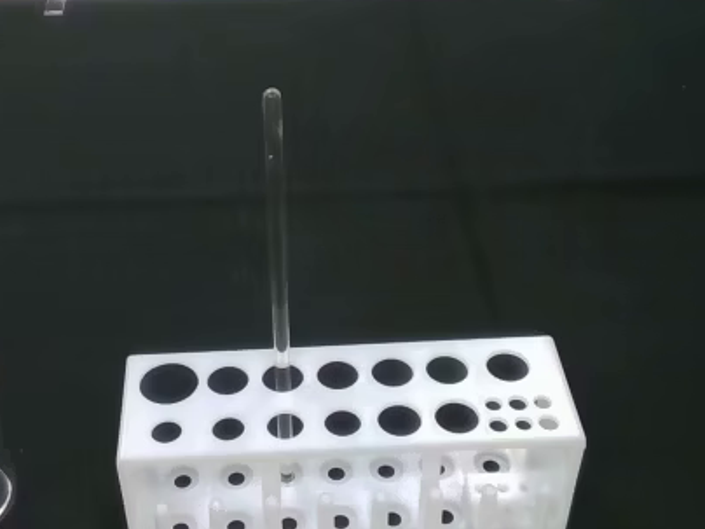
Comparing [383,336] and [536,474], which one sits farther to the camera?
[383,336]

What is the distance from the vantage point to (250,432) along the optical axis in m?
0.523

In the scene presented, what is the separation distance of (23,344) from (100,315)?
5.3 centimetres

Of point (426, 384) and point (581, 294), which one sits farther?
point (581, 294)

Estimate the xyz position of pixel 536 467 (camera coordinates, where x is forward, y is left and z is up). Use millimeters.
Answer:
(536, -90, -100)

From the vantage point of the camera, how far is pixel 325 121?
0.884 metres

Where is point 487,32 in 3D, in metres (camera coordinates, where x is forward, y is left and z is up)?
(0.996, -0.125, 0.215)

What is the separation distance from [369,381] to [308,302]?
0.179 metres

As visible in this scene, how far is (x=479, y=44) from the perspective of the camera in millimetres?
980

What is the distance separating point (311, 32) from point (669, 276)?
41.7cm

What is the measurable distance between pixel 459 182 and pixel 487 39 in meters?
0.221

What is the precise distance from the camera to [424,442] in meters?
0.518

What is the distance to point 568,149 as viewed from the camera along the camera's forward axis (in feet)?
2.818

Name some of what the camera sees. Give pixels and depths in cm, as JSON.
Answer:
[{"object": "rack", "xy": [335, 489], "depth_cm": 56.3}, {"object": "rod", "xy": [278, 236], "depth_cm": 50.7}]

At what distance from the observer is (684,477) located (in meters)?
0.622

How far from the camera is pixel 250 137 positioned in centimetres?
86.4

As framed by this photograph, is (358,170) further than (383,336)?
Yes

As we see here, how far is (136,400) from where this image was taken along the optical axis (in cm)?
53.6
